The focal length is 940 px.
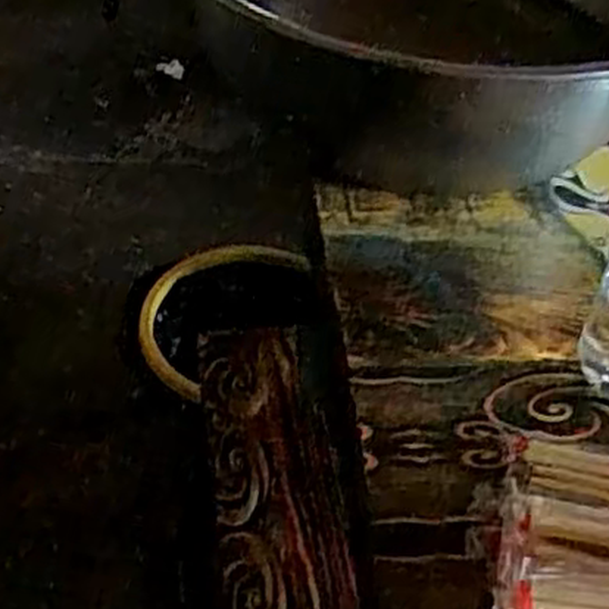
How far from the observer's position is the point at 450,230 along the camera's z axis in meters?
0.60

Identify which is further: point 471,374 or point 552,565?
point 471,374

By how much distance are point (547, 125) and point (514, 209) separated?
78mm

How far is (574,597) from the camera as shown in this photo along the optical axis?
15.05 inches

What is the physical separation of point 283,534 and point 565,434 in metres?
0.32

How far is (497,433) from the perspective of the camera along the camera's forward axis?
1.587 feet

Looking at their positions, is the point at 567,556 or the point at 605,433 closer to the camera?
the point at 567,556

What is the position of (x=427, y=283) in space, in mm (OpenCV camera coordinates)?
(74, -13, 563)

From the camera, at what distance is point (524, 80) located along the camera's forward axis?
0.51 meters

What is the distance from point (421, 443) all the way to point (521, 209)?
0.21 m

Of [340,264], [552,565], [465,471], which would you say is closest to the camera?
[552,565]

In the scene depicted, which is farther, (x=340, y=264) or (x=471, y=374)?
(x=340, y=264)

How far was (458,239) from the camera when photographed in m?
0.59

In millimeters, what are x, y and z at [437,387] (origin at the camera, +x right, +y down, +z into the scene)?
(71, 44, 503)

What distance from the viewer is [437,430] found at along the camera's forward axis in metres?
0.48

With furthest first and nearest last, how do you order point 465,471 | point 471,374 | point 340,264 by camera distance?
point 340,264 → point 471,374 → point 465,471

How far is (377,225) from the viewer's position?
592 millimetres

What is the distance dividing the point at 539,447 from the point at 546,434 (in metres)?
0.01

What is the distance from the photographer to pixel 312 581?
730 mm

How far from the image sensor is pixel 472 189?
61.8 cm

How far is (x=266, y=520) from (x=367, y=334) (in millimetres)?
290

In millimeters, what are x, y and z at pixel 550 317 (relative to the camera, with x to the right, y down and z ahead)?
(143, 7, 546)

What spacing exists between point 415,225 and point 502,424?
6.23 inches
